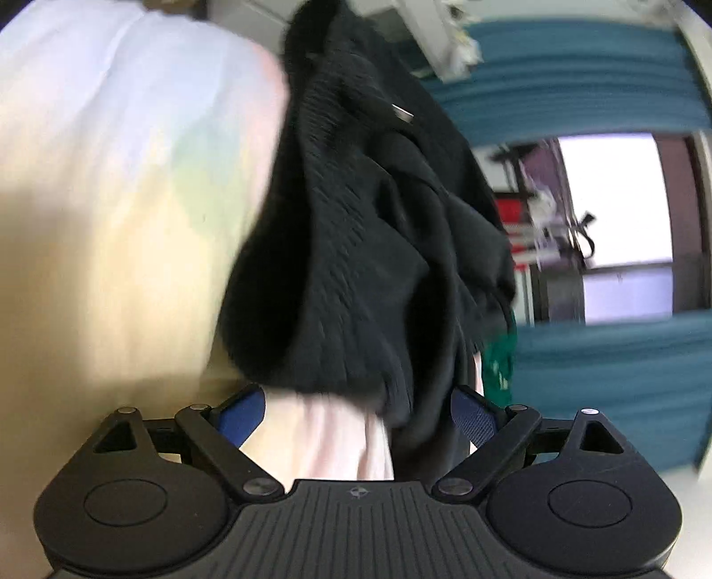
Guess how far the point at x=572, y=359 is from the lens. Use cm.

178.2 cm

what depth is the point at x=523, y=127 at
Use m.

1.514 m

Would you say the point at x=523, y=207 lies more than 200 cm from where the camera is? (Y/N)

N

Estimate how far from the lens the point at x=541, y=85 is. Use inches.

54.2 in

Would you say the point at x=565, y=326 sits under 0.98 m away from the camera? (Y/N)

N

